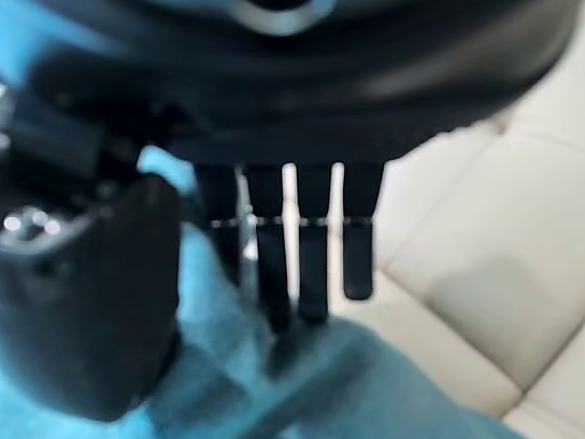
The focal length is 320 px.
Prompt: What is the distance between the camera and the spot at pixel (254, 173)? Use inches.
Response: Looks like 3.6 inches.

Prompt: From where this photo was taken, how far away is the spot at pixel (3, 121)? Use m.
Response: Around 0.056 metres.

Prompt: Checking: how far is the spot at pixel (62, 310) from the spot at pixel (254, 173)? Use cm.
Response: 5.3 centimetres or so.

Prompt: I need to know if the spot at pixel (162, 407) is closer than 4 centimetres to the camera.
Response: Nope.

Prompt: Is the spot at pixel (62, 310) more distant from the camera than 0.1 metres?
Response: Nope.

